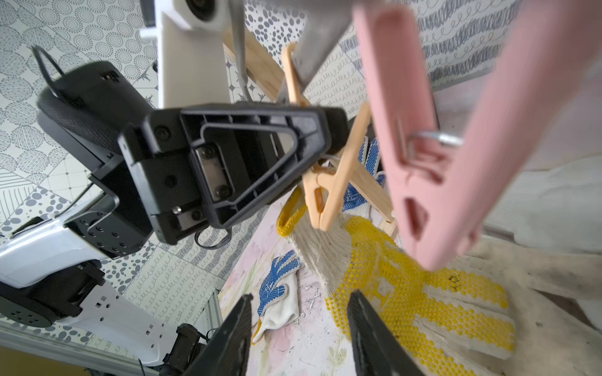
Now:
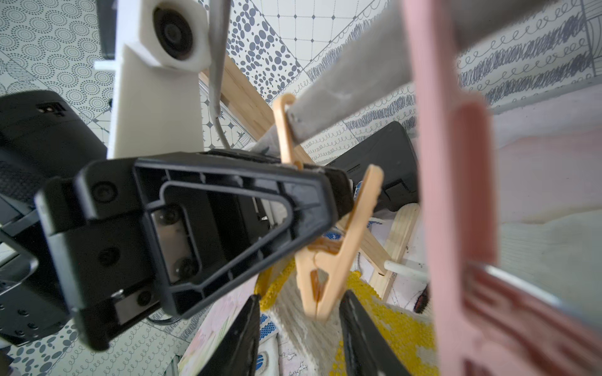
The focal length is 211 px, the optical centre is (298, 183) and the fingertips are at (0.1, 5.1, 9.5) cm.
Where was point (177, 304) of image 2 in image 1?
[219, 217]
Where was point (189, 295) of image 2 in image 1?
[227, 211]
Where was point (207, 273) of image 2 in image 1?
[239, 193]
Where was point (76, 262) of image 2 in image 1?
[150, 182]
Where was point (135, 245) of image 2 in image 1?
[186, 174]
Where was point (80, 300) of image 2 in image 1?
[156, 208]
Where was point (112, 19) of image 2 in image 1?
out of view
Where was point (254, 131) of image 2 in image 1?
[270, 92]
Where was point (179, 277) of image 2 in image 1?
[219, 198]
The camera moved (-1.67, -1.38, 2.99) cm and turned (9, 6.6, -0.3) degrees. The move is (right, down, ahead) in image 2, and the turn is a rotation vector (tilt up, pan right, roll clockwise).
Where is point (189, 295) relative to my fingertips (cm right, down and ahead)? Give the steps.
Same point in image 1: (227, 211)
Lens distortion: small, but non-square pixels can throw off triangulation
Depth ≈ 9.2 cm
Right of the camera ≈ -4.7 cm
Down from the camera ≈ 4.5 cm
Offset = (right, down, depth) − fingertips = (-4.7, 4.5, 9.2) − (0.1, 5.1, 9.5) = (-4.8, -0.6, -0.3) cm
Would the fingertips close on that exact spot? maybe
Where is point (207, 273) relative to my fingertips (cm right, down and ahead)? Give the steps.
Same point in image 1: (239, 193)
Lens distortion: small, but non-square pixels can throw off triangulation
Depth ≈ 9.0 cm
Right of the camera ≈ -3.9 cm
Down from the camera ≈ 3.6 cm
Offset = (right, down, depth) − fingertips = (-3.9, 3.6, 9.0) − (0.1, 5.1, 9.5) = (-4.0, -1.5, -0.5) cm
Would the fingertips close on that exact spot? maybe
